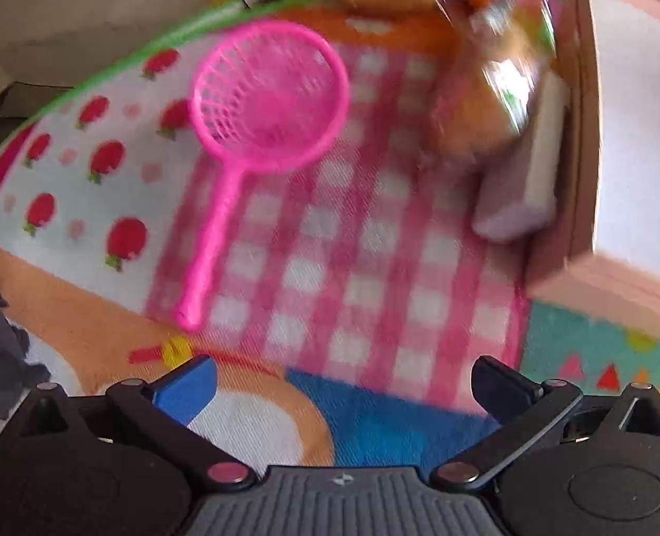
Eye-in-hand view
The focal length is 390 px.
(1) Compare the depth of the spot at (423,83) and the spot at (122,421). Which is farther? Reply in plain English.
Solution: Farther: the spot at (423,83)
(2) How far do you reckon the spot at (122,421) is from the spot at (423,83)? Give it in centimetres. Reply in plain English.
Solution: Roughly 22.5 cm in a straight line.
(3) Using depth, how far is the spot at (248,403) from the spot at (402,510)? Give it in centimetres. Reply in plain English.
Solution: Roughly 14.3 cm in a straight line.
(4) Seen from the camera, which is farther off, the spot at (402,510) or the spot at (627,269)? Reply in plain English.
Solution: The spot at (627,269) is the more distant one.
